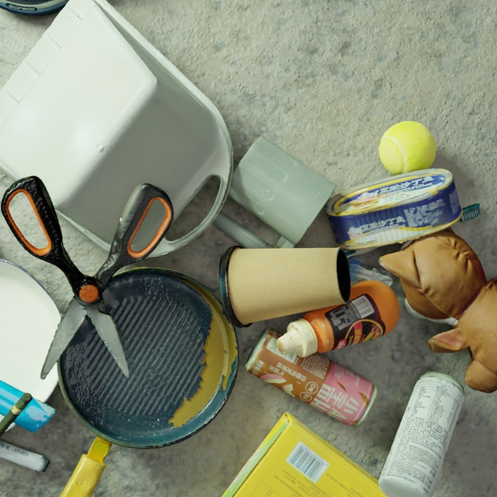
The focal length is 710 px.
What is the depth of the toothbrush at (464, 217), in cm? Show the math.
Opposite edges: (348, 257), (480, 207)
Actual span across the line of sight ~ 16.9 cm
Span in pixels = sqrt((480 - 348)**2 + (257 - 207)**2) = 141 px
Depth = focal length * actual span / span in pixels = 710 * 16.9 / 141 = 85.1 cm
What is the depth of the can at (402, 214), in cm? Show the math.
Opposite edges: (331, 226), (457, 191)
Actual span across the line of sight ~ 14.8 cm
Span in pixels = sqrt((457 - 331)**2 + (226 - 191)**2) = 131 px
Depth = focal length * actual span / span in pixels = 710 * 14.8 / 131 = 80.2 cm
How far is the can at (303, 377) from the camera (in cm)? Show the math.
Opposite edges: (254, 347), (370, 409)
Actual span across the line of sight ~ 15.2 cm
Span in pixels = sqrt((370 - 254)**2 + (409 - 347)**2) = 132 px
Depth = focal length * actual span / span in pixels = 710 * 15.2 / 132 = 81.8 cm
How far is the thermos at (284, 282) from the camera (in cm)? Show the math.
Opposite edges: (220, 286), (350, 286)
Actual span across the line of sight ~ 14.3 cm
Span in pixels = 350 - 220 = 130 px
Depth = focal length * actual span / span in pixels = 710 * 14.3 / 130 = 78.1 cm
